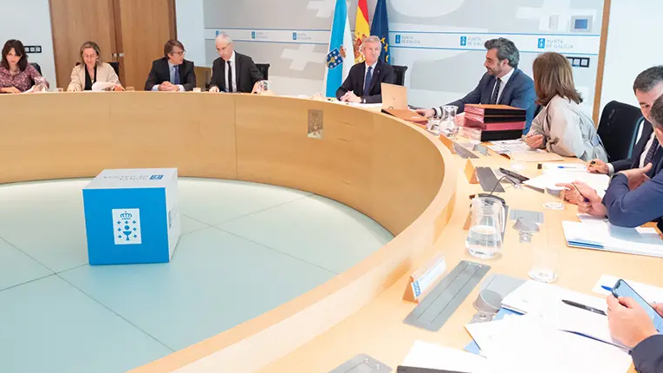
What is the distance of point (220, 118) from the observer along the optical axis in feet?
16.5

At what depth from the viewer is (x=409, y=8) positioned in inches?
269

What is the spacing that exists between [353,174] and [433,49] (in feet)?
9.60

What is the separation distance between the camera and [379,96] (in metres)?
5.26

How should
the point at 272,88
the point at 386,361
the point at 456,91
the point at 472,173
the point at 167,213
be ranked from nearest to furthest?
the point at 386,361 → the point at 472,173 → the point at 167,213 → the point at 456,91 → the point at 272,88

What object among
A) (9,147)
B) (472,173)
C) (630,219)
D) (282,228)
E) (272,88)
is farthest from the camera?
(272,88)

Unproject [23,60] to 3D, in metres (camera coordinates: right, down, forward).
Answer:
(-2.80, -1.15, 5.31)

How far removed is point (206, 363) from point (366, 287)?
1.71 ft

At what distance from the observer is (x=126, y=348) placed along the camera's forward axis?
2.49 metres

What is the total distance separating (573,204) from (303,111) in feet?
8.59

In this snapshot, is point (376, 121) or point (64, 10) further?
point (64, 10)

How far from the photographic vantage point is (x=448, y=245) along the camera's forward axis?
192 centimetres

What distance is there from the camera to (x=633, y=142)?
3.55 m

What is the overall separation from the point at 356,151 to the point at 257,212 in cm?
86

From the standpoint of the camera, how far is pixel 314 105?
4.64 metres

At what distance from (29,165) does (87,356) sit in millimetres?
3084

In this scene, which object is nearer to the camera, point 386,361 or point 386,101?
point 386,361

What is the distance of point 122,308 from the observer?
9.35 feet

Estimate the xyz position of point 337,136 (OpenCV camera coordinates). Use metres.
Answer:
(0.05, -0.38, 4.49)

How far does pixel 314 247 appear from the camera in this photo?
3.71 meters

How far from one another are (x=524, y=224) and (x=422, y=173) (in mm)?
1178

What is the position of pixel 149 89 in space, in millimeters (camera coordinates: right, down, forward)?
(-1733, -919, 5574)
